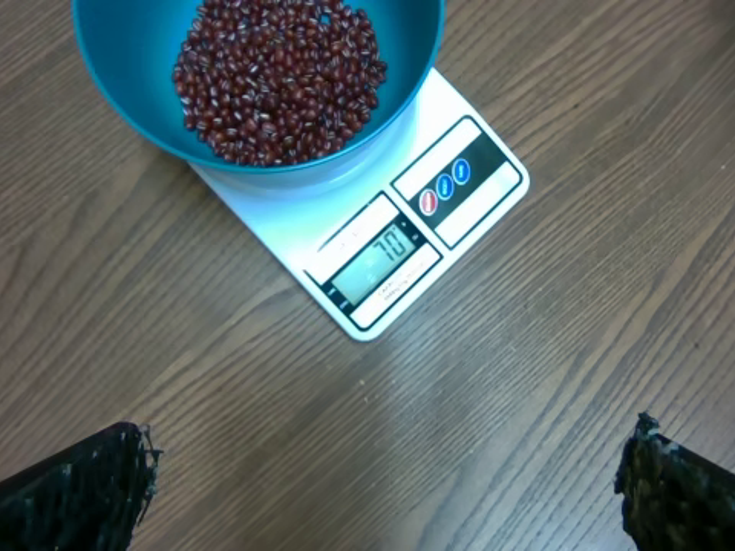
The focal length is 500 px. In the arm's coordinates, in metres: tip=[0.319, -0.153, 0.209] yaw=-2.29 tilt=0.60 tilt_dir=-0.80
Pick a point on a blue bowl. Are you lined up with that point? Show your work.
Blue bowl: at (121, 61)
Spot straight below the gripper: (368, 379)
Gap right in the picture ≈ -0.124 m
Gap up in the picture ≈ 0.153 m
Picture right, in the arm's axes = (cos(yaw), sin(yaw)) = (cos(-2.29), sin(-2.29)) = (-0.659, -0.752)
Picture up, in the arm's axes = (-sin(yaw), cos(yaw)) = (0.752, -0.659)
Move = gap right · picture right + gap up · picture up = -0.124 · (-0.659, -0.752) + 0.153 · (0.752, -0.659) = (0.197, -0.008) m
New position = tip + move = (0.319, -0.153) + (0.197, -0.008) = (0.516, -0.161) m
Distance to move = √(0.197² + (-0.008)²) = 0.197 m
Lined up (within 0.02 m)? 0.197 ≥ 0.02, so no
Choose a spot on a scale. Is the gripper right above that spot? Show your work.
Scale: at (405, 215)
Spot straight below the gripper: (368, 379)
Gap right in the picture ≈ 0.019 m
Gap up in the picture ≈ 0.099 m
Picture right, in the arm's axes = (cos(yaw), sin(yaw)) = (cos(-2.29), sin(-2.29)) = (-0.659, -0.752)
Picture up, in the arm's axes = (-sin(yaw), cos(yaw)) = (0.752, -0.659)
Move = gap right · picture right + gap up · picture up = 0.019 · (-0.659, -0.752) + 0.099 · (0.752, -0.659) = (0.062, -0.080) m
New position = tip + move = (0.319, -0.153) + (0.062, -0.080) = (0.381, -0.233) m
Distance to move = √(0.062² + (-0.080)²) = 0.101 m
Lined up (within 0.02 m)? 0.101 ≥ 0.02, so no
